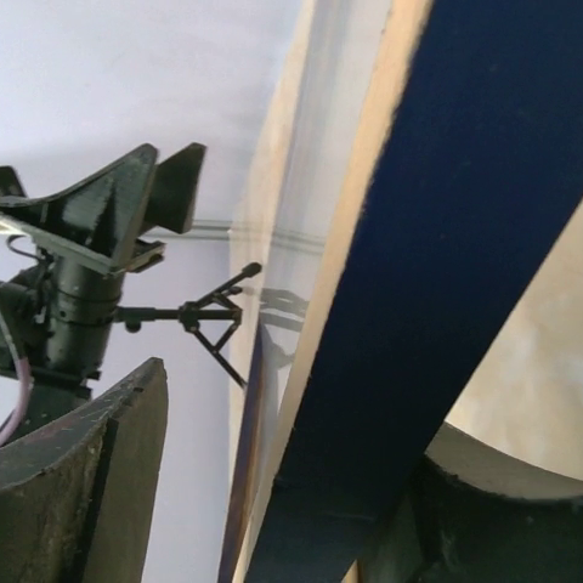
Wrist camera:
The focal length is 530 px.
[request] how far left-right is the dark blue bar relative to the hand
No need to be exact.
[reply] 3 cm to the right
